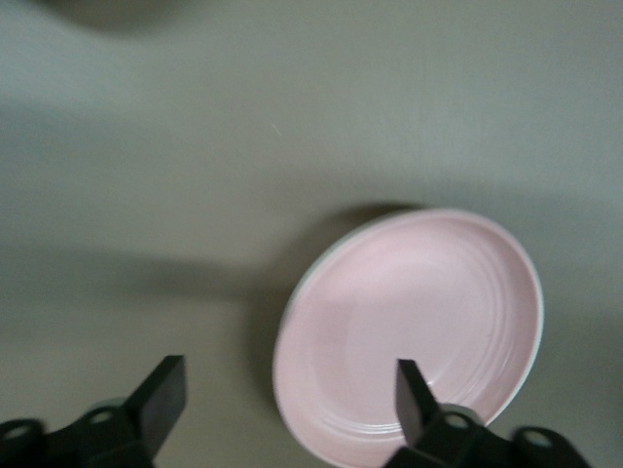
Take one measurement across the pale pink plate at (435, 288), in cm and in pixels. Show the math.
True size ~ 19.1 cm
Edge pixels: (275, 385), (537, 279)
Apparent size = sqrt((537 - 275)**2 + (385 - 279)**2) = 283 px
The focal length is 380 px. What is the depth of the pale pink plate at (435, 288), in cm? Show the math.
Depth = focal length * true size / apparent size = 380 * 19.1 / 283 = 25.6 cm
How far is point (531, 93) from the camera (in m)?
0.253
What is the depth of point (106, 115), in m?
0.214
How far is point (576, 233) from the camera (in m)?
0.287
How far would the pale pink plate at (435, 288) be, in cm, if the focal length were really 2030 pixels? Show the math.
Depth = focal length * true size / apparent size = 2030 * 19.1 / 283 = 137.0 cm
